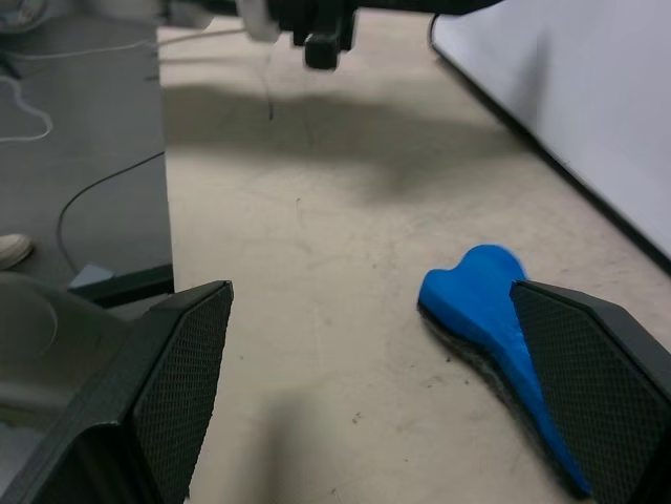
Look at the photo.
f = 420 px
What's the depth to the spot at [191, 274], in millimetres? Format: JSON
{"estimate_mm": 153}
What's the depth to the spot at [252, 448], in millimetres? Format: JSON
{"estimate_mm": 114}
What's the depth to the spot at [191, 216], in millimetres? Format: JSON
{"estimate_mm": 172}
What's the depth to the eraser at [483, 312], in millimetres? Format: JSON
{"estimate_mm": 130}
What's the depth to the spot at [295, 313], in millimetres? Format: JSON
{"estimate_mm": 144}
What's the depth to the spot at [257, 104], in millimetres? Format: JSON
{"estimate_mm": 231}
